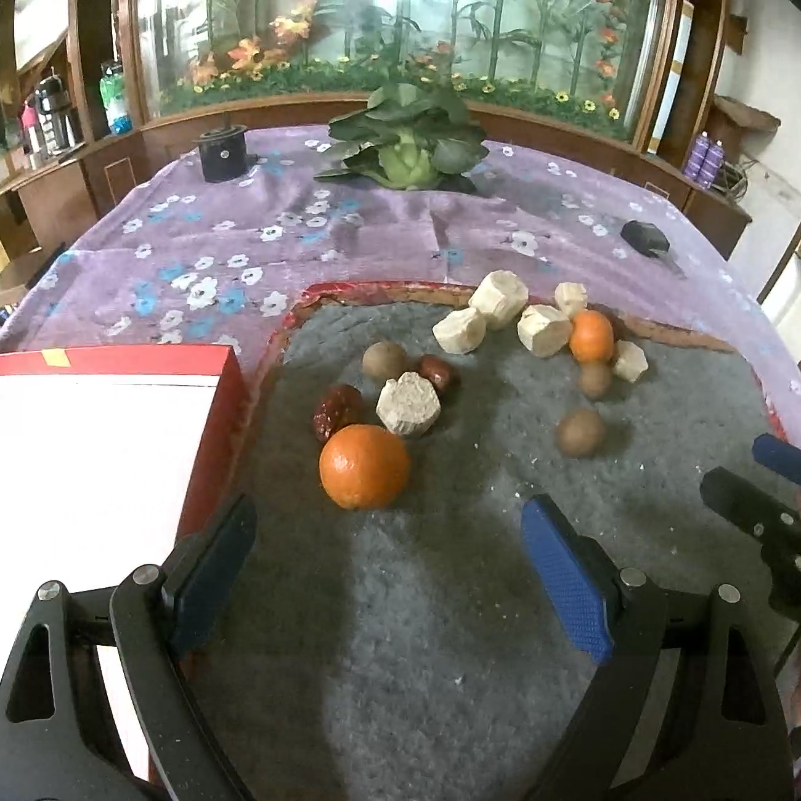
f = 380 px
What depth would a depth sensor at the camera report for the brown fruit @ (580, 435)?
Maybe 16.0 cm.
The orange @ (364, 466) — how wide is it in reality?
About 3.3 cm across.
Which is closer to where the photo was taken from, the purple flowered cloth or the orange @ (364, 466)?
The orange is nearer.
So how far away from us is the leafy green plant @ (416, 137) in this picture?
Maybe 29.8 cm.
